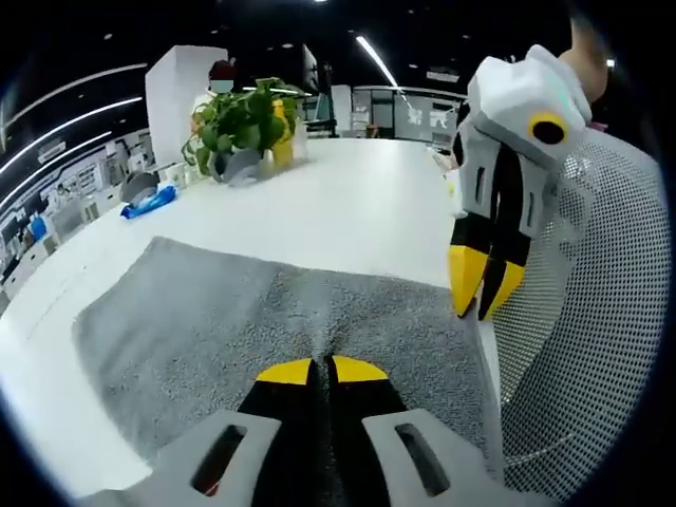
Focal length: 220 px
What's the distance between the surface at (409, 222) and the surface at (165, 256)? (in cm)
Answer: 30.5
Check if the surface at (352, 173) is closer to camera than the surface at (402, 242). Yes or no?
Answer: no
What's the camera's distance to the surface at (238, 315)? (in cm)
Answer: 14.7
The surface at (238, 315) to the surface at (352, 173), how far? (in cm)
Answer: 45.1
